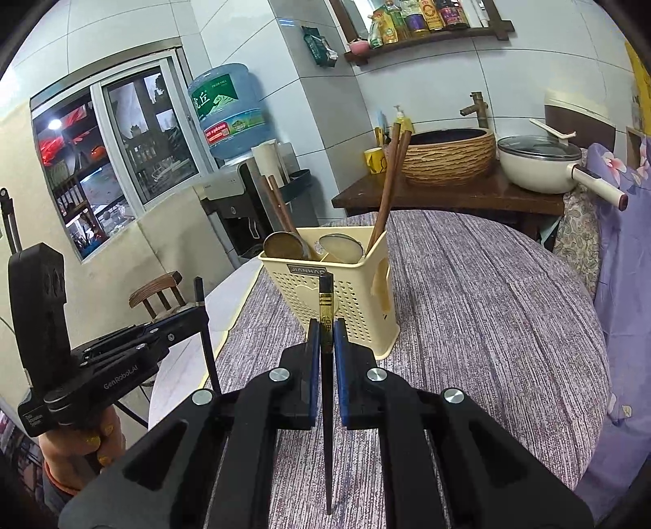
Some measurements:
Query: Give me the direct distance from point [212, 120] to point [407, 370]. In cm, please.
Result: 97.0 centimetres
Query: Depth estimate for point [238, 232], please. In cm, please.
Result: 106.9 centimetres
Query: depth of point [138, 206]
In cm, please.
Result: 80.2 centimetres
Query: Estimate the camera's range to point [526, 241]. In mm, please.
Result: 368 millimetres
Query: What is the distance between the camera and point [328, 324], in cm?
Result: 12.1 centimetres
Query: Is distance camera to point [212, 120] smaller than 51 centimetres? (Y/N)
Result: N
